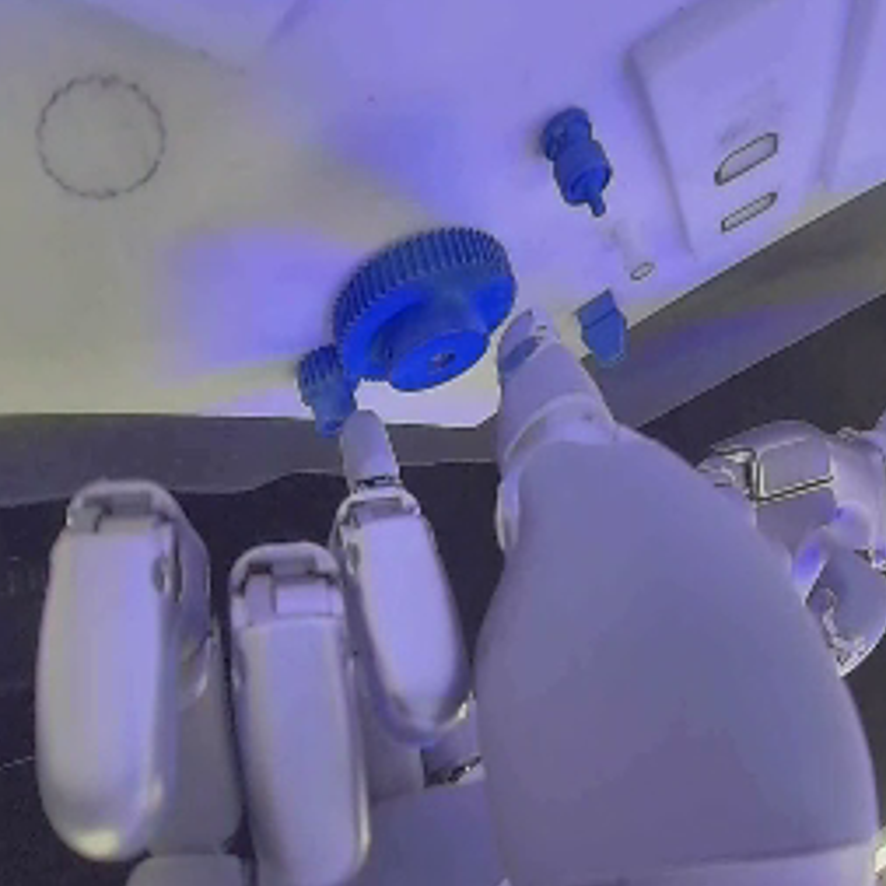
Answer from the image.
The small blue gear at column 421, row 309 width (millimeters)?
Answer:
56 mm
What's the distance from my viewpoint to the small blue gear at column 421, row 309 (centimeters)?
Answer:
13.3 cm
